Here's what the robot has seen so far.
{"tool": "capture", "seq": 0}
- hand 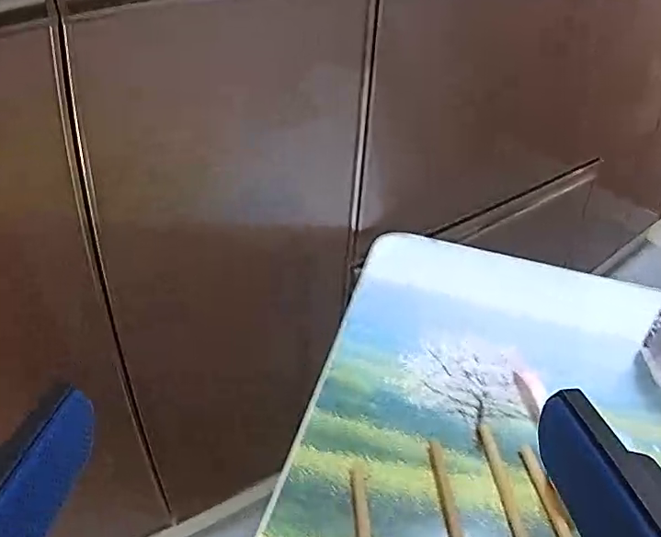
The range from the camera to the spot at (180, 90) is 15 in.
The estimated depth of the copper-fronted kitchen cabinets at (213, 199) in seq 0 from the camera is 18 in.
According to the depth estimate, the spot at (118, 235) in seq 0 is 16 in from the camera.
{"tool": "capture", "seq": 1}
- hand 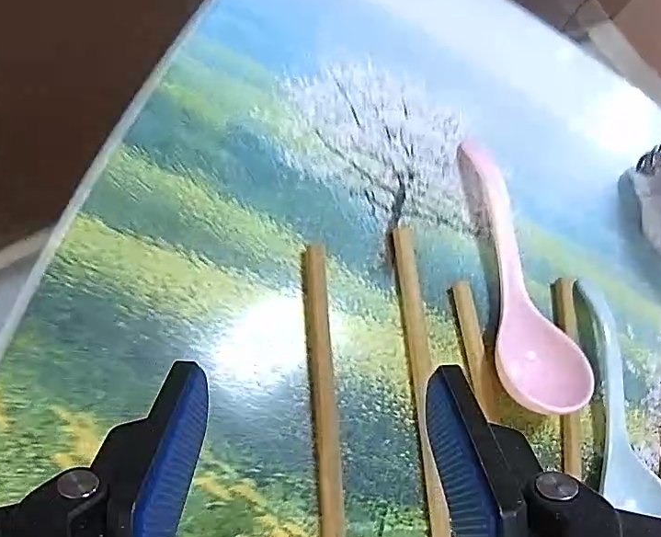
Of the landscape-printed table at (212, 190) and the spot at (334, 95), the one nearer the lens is the landscape-printed table at (212, 190).
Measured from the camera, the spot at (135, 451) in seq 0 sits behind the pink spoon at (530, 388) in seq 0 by 4 in.
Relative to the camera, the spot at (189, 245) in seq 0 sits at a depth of 18 in.
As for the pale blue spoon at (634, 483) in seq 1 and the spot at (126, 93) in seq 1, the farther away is the spot at (126, 93) in seq 1.
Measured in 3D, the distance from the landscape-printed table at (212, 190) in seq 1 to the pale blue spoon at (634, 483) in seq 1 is 9 in.
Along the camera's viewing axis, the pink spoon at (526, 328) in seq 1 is 10 in out.
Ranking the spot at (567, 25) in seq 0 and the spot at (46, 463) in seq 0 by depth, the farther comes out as the spot at (567, 25) in seq 0.
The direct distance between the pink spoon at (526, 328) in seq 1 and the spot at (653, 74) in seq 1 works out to 51 in.
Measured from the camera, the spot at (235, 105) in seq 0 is 16 in away.
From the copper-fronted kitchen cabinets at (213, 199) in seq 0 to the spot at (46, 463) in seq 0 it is 15 in.
